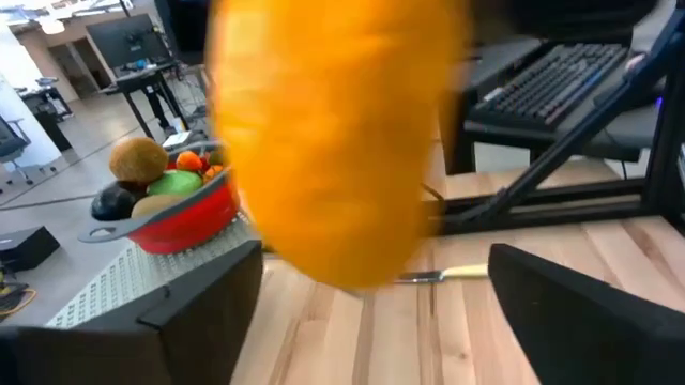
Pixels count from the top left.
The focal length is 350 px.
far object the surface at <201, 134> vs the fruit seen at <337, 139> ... The surface at <201, 134>.
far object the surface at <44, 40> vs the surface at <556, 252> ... The surface at <44, 40>.
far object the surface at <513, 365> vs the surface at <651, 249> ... The surface at <651, 249>.
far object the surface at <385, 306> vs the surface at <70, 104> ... The surface at <70, 104>.
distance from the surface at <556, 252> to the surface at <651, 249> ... 104 mm.
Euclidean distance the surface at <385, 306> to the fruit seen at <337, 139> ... 429 mm.
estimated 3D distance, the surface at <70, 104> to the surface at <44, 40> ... 943 mm.
